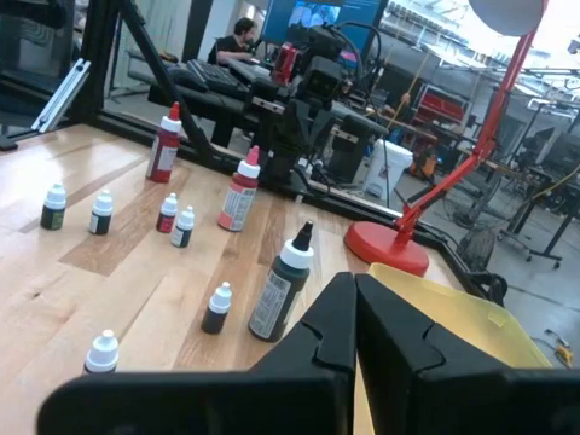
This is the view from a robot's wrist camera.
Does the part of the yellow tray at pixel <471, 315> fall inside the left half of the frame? no
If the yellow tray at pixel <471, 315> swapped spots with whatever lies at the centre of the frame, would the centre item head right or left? right
